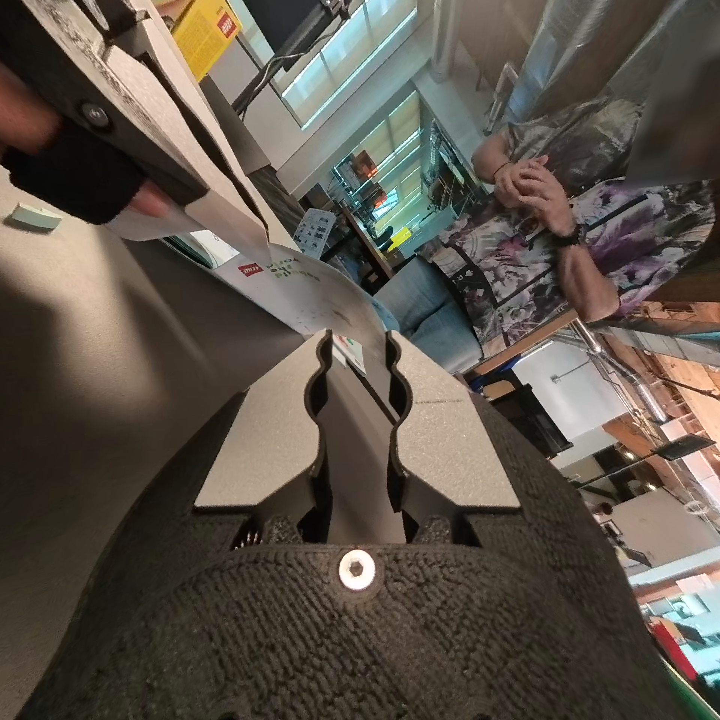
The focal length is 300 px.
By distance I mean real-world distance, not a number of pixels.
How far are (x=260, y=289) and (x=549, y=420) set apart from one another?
193.4 centimetres

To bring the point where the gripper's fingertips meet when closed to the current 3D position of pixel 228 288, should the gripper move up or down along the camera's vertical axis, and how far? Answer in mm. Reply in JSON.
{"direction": "up", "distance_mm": 50}

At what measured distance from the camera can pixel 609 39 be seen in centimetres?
268.2

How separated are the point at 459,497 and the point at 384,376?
477 mm

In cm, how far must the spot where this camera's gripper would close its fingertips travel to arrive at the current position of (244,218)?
7.7

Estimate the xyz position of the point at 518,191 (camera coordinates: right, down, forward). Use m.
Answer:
(0.394, -0.421, 0.753)

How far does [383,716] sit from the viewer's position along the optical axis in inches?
1.45

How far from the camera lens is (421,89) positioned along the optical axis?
4.37 m

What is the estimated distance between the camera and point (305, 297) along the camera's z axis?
0.795 feet

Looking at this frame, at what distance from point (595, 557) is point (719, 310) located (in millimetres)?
4849

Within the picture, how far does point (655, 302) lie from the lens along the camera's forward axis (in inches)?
146.78

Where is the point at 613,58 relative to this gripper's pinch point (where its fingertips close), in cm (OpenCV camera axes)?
(230.9, -272.9, 259.6)

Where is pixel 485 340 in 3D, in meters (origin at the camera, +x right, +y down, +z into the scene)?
(0.397, -0.062, 0.953)

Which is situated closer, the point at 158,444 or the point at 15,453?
the point at 15,453

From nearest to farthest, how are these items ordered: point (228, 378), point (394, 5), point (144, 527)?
1. point (144, 527)
2. point (228, 378)
3. point (394, 5)

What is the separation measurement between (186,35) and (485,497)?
47.2cm

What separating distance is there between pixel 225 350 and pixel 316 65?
5.17m

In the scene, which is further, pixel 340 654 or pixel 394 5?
pixel 394 5

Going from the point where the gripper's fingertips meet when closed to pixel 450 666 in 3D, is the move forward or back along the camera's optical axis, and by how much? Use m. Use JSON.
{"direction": "back", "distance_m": 0.113}

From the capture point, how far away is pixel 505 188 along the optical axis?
2.538 ft

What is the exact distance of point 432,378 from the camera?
0.10 meters

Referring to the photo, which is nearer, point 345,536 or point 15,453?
point 15,453

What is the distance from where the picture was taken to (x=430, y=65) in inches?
167.31

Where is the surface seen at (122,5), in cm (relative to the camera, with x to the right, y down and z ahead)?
(-8.3, -12.3, 10.5)

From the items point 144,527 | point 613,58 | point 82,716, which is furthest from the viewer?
point 613,58

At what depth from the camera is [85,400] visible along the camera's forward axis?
0.403 ft
